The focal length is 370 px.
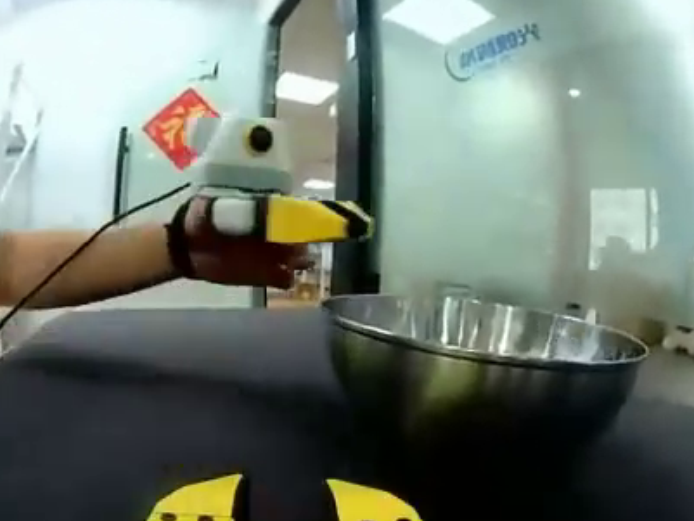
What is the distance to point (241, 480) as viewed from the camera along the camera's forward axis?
90mm

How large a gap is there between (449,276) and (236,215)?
0.58 meters

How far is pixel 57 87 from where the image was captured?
144.6cm

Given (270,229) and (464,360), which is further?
(270,229)

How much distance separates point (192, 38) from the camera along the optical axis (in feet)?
5.60

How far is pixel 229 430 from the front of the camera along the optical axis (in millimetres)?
217

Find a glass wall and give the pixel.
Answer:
(546, 142)

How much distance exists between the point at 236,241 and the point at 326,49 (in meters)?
1.54

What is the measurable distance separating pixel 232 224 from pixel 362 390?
0.13m

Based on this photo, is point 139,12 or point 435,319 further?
point 139,12

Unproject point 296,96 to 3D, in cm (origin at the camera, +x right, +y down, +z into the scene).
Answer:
(-23.5, -88.7, 181.2)

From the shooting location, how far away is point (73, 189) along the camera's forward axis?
1.52 metres

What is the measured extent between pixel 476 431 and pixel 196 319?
0.54m

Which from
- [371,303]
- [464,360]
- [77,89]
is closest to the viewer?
[464,360]

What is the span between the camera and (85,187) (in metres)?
1.55

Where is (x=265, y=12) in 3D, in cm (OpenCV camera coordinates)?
(-40.5, -151.6, 180.6)

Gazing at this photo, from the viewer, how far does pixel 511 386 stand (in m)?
0.12

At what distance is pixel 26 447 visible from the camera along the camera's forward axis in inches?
5.22
